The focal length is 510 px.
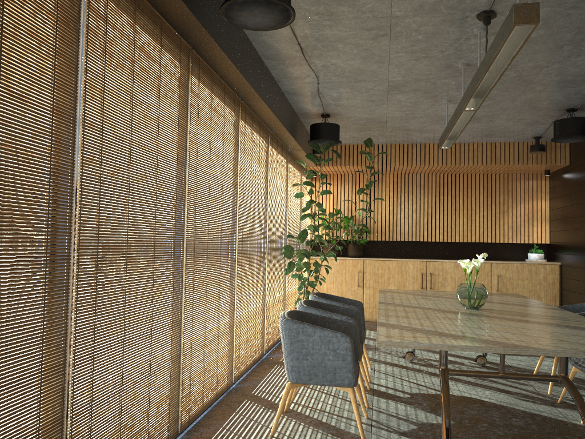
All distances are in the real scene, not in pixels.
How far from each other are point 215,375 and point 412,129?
5.55 metres

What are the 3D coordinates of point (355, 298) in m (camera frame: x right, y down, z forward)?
(1.27, 1.60, 10.27)

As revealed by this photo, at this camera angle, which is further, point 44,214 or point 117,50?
point 117,50

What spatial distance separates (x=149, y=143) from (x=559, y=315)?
3.83m

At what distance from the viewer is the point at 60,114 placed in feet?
8.01

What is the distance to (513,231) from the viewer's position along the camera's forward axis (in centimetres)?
1038

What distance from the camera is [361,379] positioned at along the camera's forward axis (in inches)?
191

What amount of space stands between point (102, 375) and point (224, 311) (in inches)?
88.2

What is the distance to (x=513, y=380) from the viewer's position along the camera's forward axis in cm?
586

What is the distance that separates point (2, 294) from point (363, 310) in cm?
477

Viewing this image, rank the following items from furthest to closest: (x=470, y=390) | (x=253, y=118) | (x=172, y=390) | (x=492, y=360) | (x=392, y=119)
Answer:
(x=392, y=119) → (x=492, y=360) → (x=253, y=118) → (x=470, y=390) → (x=172, y=390)

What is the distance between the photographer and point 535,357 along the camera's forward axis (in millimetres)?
7117

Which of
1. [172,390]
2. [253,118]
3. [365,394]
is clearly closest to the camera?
[172,390]

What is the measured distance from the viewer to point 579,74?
224 inches

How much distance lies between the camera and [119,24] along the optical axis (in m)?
2.96

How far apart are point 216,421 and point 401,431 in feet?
5.11

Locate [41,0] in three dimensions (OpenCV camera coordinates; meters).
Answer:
(-1.13, -0.99, 2.28)

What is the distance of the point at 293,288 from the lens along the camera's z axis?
8955 mm

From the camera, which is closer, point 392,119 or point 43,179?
point 43,179

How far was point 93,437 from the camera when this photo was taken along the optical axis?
2736mm

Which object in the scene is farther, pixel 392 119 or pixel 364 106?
pixel 392 119

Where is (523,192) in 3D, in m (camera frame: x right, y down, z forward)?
(4.74, -0.56, 10.39)

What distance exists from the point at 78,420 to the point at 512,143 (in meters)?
8.88
